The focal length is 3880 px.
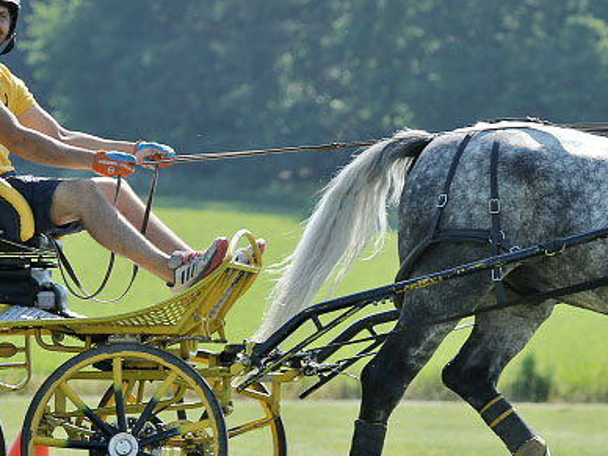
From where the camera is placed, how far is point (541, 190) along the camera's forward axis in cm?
1745

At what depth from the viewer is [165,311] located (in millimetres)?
16144

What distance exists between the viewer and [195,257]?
16190 millimetres

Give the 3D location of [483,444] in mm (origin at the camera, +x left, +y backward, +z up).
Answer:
(-1658, -35789, -1999)

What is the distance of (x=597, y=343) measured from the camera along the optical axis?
67.2 meters

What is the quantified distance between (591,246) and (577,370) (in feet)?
127

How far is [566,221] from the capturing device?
17.3 m

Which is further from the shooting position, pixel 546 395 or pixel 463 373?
pixel 546 395

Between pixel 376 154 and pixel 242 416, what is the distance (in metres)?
26.0

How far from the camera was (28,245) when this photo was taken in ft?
53.6

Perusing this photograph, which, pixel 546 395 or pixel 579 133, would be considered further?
pixel 546 395

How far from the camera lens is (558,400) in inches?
2144

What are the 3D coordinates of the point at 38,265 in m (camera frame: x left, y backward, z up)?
(1.12, -16.44, -0.16)

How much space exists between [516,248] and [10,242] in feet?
8.29

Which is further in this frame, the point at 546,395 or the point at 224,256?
the point at 546,395

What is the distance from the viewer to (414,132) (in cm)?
1950

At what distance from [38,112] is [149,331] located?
91.9 inches

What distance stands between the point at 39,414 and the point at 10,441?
636 inches

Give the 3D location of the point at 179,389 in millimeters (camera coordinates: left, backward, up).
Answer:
(521, -16232, -675)

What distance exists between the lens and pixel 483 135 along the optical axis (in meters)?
18.0

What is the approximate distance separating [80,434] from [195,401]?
2.10 meters
